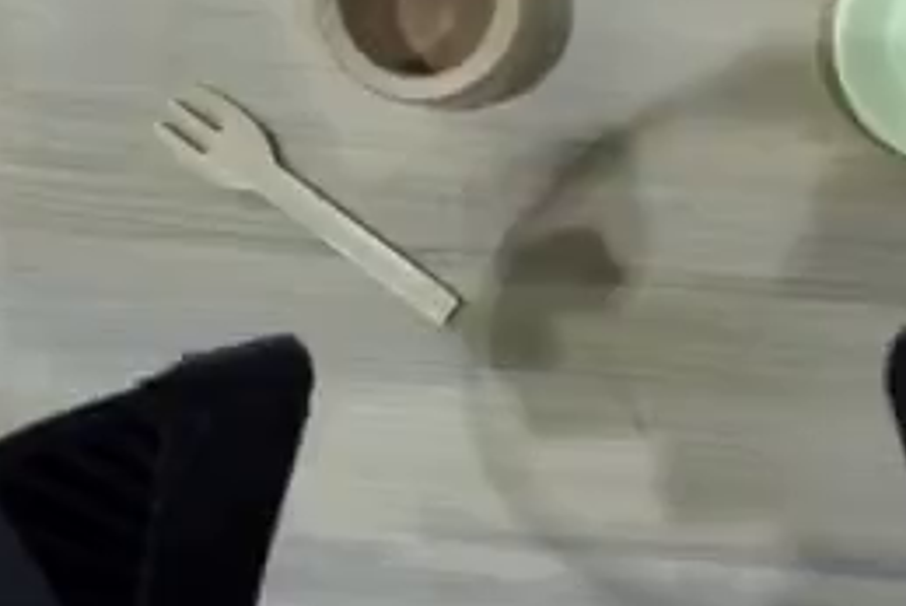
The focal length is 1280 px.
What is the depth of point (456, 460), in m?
0.420
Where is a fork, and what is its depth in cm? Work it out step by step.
Pixel: (211, 134)
Opposite edges: (172, 106), (452, 316)
Span in pixels = sqrt((452 - 172)^2 + (316 - 106)^2) = 350 px
Real span ≈ 11.4 cm
Depth = focal length * real span / span in pixels = 1280 * 11.4 / 350 = 41.7 cm
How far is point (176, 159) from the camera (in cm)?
41.6
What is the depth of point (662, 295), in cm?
41.2
